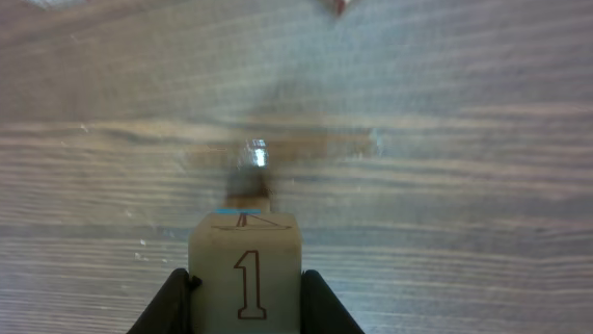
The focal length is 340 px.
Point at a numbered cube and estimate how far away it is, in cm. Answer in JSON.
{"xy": [245, 245], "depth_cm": 8.8}
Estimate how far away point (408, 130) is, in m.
0.201
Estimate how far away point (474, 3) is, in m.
0.187
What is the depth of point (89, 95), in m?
0.224
